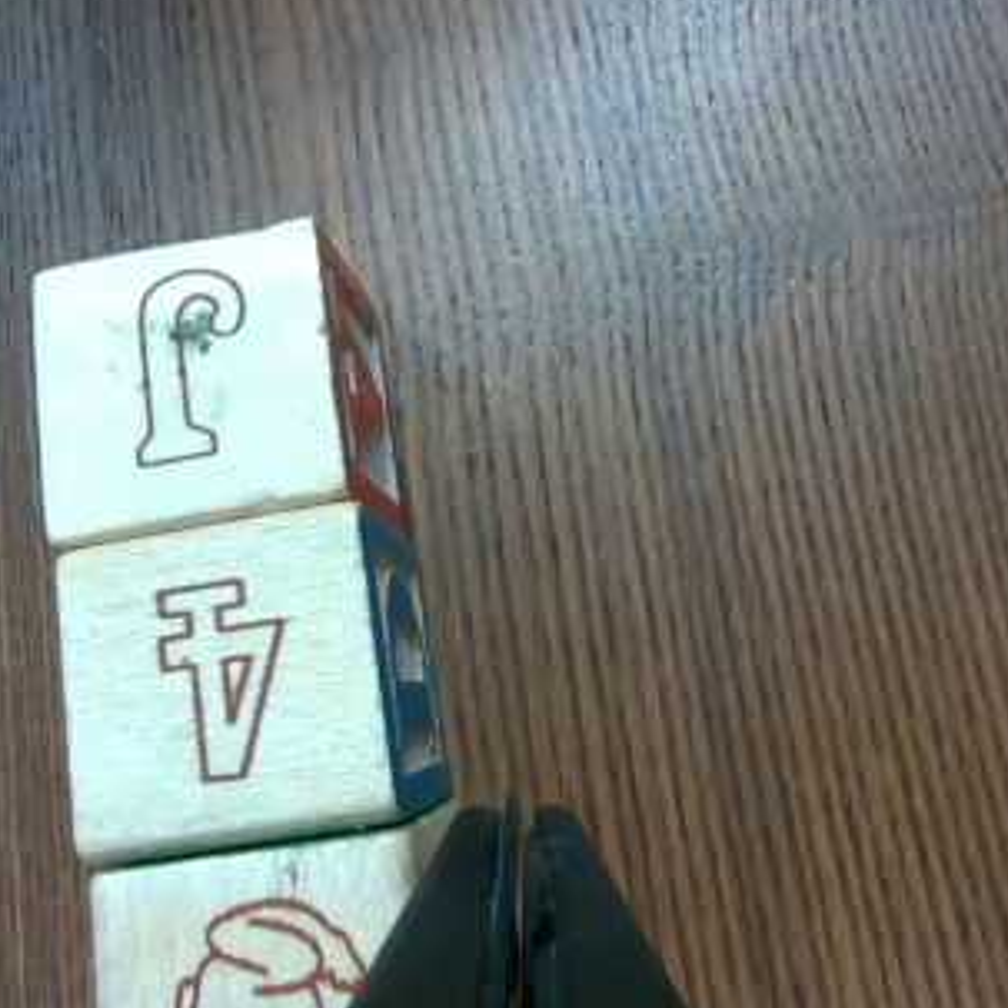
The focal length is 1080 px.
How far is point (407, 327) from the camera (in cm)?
13.6
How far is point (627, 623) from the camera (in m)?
0.13
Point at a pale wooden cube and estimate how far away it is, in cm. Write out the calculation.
Position in the image: (207, 337)
Endpoints: (208, 240), (225, 515)
Apparent size = √((225 - 208)² + (515 - 240)²) = 276 px
True size ≈ 2.8 cm
Depth = focal length · true size / apparent size = 1080 · 2.8 / 276 = 11.0 cm
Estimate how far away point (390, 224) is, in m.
0.14
